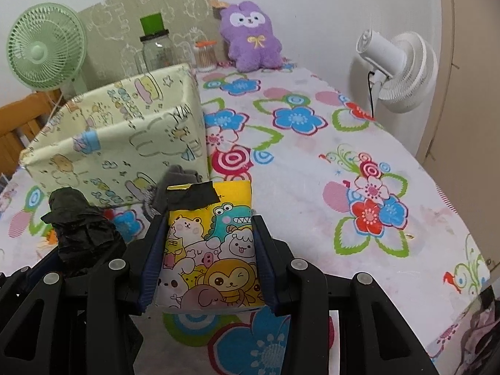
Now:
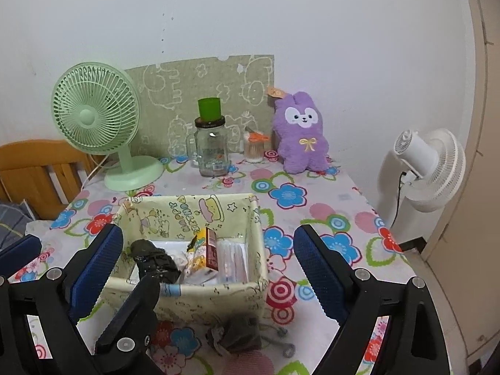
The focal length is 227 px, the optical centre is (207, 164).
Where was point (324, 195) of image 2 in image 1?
[279, 82]
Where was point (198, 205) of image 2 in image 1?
[135, 86]
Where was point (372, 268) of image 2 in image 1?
[342, 132]
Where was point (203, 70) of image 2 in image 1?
out of view
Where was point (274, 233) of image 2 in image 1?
[225, 113]
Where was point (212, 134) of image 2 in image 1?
[157, 44]
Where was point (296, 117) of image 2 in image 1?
[241, 19]
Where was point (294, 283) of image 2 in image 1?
[249, 149]
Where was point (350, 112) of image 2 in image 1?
[302, 17]
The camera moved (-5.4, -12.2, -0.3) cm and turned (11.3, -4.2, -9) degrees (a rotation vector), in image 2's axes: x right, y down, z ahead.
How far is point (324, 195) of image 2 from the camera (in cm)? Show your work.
In image 1: (279, 82)
Lens distortion: too large to triangulate
Depth ≈ 43.9 cm
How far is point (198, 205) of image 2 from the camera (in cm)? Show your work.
In image 1: (135, 86)
Lens distortion: too large to triangulate
Depth ≈ 32.4 cm
